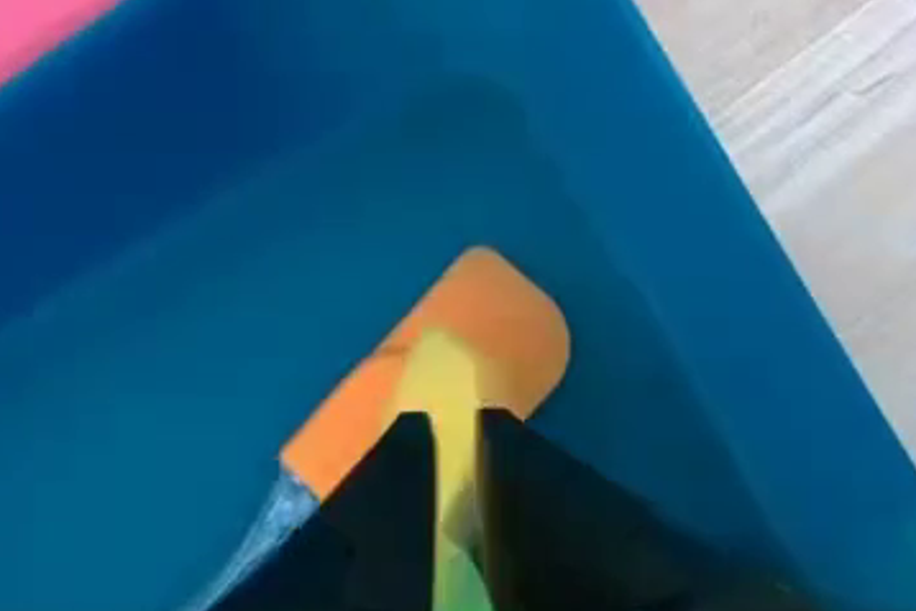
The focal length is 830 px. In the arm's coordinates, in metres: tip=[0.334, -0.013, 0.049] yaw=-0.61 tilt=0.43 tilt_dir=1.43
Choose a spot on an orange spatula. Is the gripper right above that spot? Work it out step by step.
Orange spatula: at (495, 318)
Where the gripper would land: (478, 399)
Error right in the picture ≈ 0.004 m
Error up in the picture ≈ 0.016 m
Picture right, in the arm's axes = (cos(yaw), sin(yaw)) = (cos(-0.61), sin(-0.61)) = (0.820, -0.573)
Picture up, in the arm's axes = (-sin(yaw), cos(yaw)) = (0.573, 0.820)
Move = error right × picture right + error up × picture up = 0.004 × (0.820, -0.573) + 0.016 × (0.573, 0.820) = (0.012, 0.011) m
New position = tip + move = (0.334, -0.013) + (0.012, 0.011) = (0.346, -0.002) m
Distance to move = √(0.012² + 0.011²) = 0.016 m
Lined up (within 0.02 m)? 0.016 < 0.02, so yes
